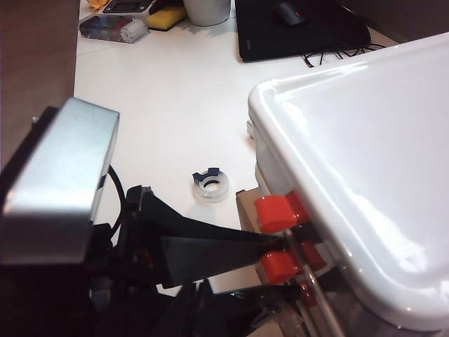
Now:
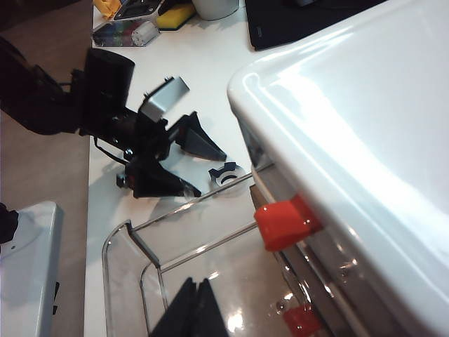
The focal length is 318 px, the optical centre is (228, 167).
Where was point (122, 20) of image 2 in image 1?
[111, 15]
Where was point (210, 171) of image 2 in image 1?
[194, 175]
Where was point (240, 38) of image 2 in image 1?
[229, 48]
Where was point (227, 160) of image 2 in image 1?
[211, 166]
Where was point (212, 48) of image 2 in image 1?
[201, 54]
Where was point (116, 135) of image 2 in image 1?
hidden
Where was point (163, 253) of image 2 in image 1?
hidden
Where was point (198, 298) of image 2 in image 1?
on the gripper
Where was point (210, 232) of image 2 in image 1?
hidden
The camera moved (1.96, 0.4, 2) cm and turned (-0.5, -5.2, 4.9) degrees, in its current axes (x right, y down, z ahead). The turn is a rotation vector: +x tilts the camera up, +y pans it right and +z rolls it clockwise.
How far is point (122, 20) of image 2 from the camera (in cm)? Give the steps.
Match in image 1: (111, 15)
Lens distortion: small
With the camera's turn undone = (111, 15) rotated by (0.5, 5.2, -4.9) degrees = (130, 25)
Parallax in x = 130 - 122 = 8 px, too small to triangulate
Estimated depth ~ 91.7 cm
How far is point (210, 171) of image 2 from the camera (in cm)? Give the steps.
Match in image 1: (194, 175)
Lens distortion: small
With the camera's turn undone = (194, 175) rotated by (0.5, 5.2, -4.9) degrees = (224, 174)
Parallax in x = 224 - 210 = 14 px
Pixels from centre = 224 - 228 = -4 px
Depth = (focal length * move right - pixels from centre * move ahead) / parallax = (318 * 1.96 - (-4) * 2) / 14 = (623.28 - (-8)) / 14 = 631.28 / 14 = 45.1 cm
